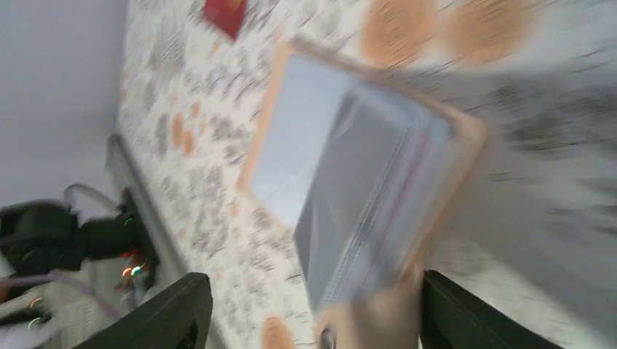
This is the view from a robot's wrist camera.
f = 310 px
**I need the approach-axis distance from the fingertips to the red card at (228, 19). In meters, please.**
0.218 m

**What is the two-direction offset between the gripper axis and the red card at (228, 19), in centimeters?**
left: 7.6 cm, up: 7.9 cm

